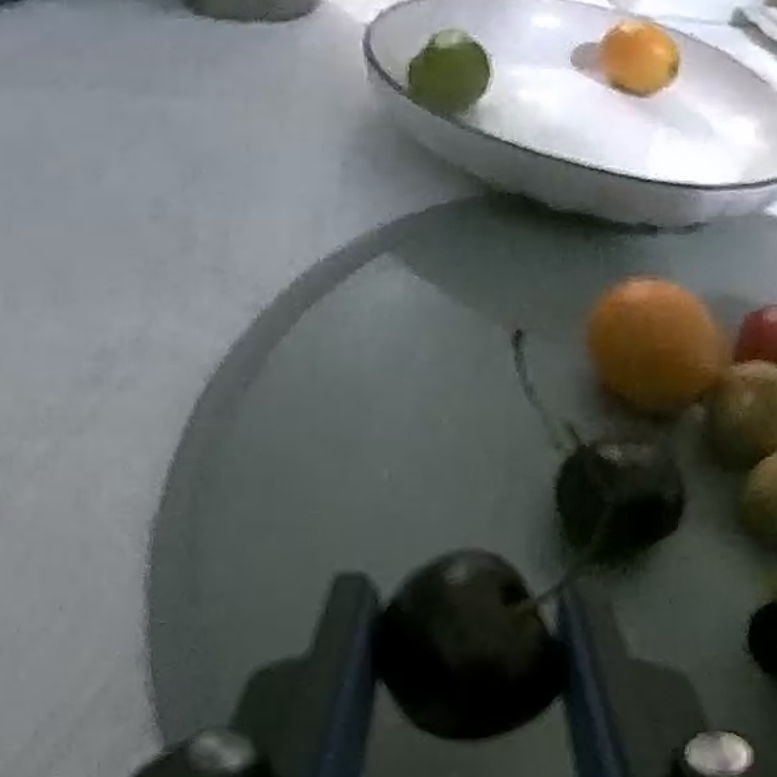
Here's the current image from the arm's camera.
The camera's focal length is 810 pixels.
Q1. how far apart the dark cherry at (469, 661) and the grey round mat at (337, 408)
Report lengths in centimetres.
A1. About 9.9 cm.

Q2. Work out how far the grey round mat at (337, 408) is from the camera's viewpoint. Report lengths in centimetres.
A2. Looks like 19.4 cm.

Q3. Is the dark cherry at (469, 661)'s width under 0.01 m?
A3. No.

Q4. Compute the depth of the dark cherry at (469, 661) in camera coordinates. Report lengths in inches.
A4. It's about 4.2 in away.

